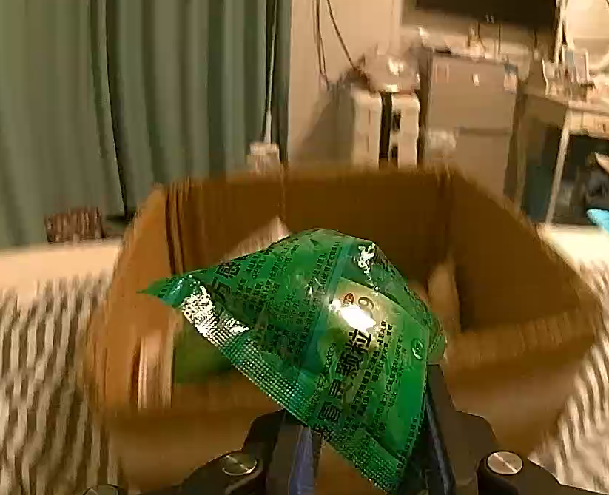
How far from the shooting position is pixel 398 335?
105 millimetres

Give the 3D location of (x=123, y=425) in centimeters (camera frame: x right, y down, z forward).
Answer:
(-8.2, 7.7, 18.0)

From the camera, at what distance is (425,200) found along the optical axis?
1.320 feet

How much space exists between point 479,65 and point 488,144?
33.8 centimetres

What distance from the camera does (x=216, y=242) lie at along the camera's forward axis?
0.396m

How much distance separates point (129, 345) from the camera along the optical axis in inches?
9.74

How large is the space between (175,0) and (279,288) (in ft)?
6.991

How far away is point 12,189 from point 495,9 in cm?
209.8

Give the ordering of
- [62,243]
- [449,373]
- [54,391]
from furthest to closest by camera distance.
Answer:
[62,243], [54,391], [449,373]

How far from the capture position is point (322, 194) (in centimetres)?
39.2

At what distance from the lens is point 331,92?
2.002 meters

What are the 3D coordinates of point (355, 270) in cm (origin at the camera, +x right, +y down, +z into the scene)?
(1.2, 0.6, 11.1)

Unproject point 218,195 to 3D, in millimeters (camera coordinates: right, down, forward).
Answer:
(-73, -43, 379)

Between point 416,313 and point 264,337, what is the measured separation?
0.131 ft

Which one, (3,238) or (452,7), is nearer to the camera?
(3,238)

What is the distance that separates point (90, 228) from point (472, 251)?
1.714m

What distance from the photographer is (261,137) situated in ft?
6.902

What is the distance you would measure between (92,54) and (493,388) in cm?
216.8

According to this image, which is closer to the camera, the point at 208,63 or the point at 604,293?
the point at 604,293

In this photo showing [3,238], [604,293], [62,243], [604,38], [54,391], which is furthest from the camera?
[604,38]

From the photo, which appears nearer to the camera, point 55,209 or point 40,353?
point 40,353

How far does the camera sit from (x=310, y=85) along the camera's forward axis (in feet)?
6.527

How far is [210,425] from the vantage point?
0.186 m
